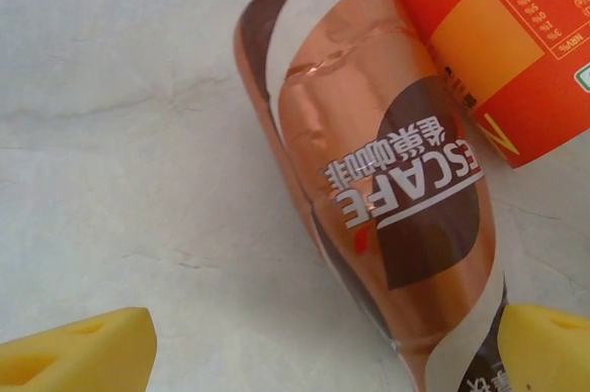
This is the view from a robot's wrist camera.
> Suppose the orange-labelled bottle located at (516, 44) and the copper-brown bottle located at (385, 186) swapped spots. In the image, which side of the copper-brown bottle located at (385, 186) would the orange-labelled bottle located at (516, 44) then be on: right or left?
left
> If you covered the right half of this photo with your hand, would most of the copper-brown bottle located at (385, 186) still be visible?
no
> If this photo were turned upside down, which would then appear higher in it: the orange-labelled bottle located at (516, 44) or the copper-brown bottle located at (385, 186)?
the copper-brown bottle
